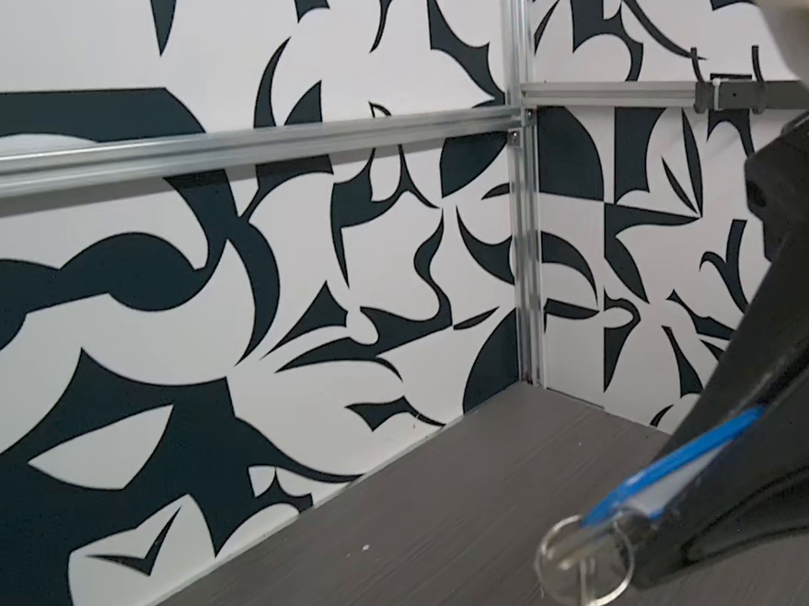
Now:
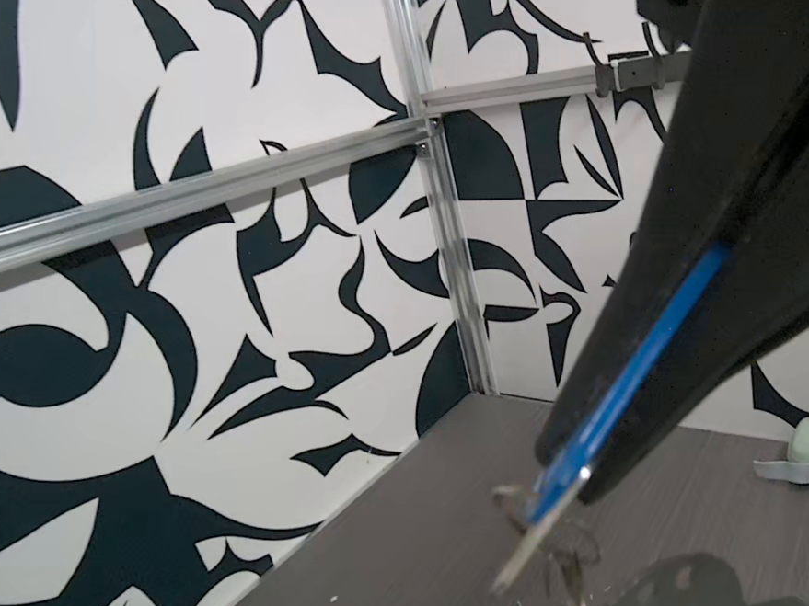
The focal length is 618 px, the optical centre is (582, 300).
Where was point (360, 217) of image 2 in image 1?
[445, 191]
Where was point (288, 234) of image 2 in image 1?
[379, 194]
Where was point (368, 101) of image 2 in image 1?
[471, 82]
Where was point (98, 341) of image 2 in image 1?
[197, 260]
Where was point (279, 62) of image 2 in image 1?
[398, 32]
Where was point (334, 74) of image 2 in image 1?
[445, 51]
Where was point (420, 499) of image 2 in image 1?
[455, 473]
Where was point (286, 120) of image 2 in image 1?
[395, 87]
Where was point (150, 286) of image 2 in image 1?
[251, 219]
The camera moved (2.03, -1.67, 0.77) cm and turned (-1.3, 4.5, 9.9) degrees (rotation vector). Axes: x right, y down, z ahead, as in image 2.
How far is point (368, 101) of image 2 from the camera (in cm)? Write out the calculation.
Match in image 1: (471, 82)
Lens distortion: small, but non-square pixels can throw off triangulation
Depth by eye ≈ 87.2 cm
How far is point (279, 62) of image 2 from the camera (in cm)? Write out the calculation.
Match in image 1: (398, 32)
Lens distortion: small, but non-square pixels can throw off triangulation
Depth by eye ≈ 74.6 cm
